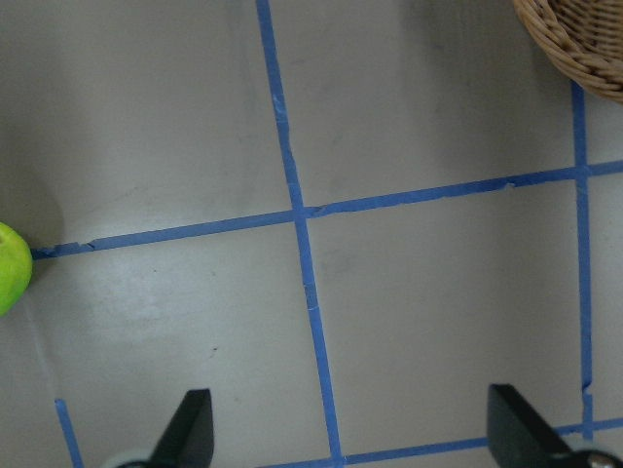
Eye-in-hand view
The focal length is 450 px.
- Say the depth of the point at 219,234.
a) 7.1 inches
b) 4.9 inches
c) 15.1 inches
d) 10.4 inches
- c) 15.1 inches
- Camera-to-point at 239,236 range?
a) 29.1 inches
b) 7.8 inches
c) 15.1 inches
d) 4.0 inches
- c) 15.1 inches
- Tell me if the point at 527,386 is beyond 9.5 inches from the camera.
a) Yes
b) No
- a) Yes
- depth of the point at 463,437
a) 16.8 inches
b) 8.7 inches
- a) 16.8 inches
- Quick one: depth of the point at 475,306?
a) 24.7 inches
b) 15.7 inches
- b) 15.7 inches
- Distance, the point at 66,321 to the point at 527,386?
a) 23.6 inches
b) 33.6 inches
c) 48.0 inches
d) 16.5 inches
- d) 16.5 inches
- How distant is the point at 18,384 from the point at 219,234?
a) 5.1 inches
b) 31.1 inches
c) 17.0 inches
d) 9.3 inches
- d) 9.3 inches
